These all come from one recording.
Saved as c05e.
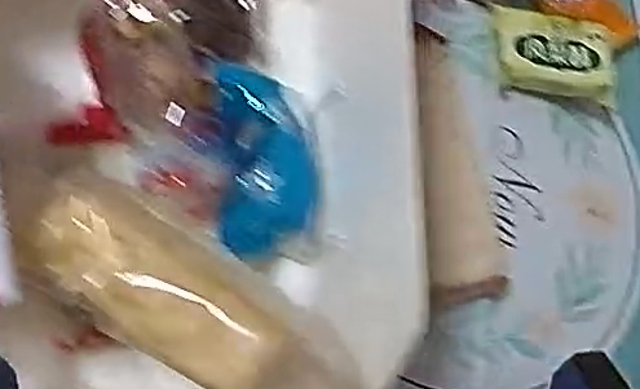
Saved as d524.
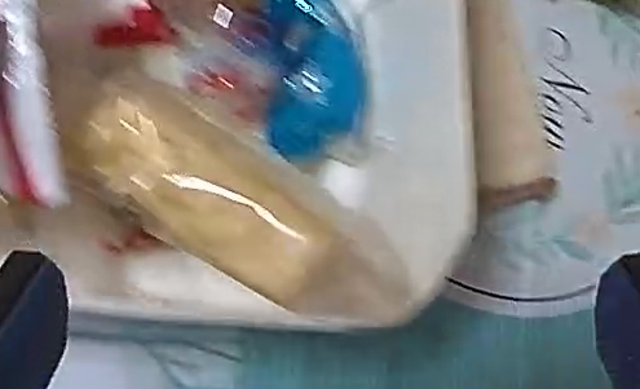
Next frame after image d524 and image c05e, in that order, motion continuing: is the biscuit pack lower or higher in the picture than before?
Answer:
lower
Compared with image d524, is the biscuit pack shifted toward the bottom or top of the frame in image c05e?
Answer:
bottom
